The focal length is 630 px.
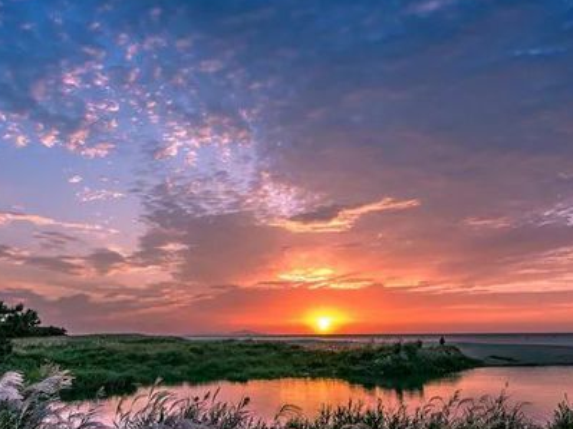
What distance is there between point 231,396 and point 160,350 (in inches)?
1012

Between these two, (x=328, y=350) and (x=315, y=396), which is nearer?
(x=315, y=396)

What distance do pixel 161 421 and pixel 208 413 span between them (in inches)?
57.5

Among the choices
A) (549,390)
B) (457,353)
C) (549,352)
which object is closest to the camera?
(549,390)

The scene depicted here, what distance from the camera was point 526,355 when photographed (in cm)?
6186

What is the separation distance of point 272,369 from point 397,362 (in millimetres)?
9134

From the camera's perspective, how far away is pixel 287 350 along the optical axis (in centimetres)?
5927

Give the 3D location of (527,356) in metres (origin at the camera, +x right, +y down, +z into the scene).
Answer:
(23.26, 13.78, 59.81)

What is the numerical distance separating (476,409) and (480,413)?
0.12 m

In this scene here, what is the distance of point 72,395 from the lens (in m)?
32.3

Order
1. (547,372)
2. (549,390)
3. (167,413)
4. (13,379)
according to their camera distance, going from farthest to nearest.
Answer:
(547,372), (549,390), (167,413), (13,379)

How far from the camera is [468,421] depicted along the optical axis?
10057 mm

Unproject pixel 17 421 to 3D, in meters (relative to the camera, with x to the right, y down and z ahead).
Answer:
(-3.24, 2.50, 7.41)

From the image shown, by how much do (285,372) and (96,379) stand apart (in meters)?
13.8

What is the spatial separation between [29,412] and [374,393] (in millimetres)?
26605

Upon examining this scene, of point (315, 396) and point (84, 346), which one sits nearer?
point (315, 396)

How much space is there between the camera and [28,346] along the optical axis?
62483mm

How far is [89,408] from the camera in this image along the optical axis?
28.6ft

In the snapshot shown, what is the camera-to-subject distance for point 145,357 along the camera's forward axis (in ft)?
159

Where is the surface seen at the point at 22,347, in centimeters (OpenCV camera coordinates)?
(-2475, 1257, 5784)

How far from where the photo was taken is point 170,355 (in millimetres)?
49212

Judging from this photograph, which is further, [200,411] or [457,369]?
[457,369]

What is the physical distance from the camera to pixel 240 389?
1334 inches
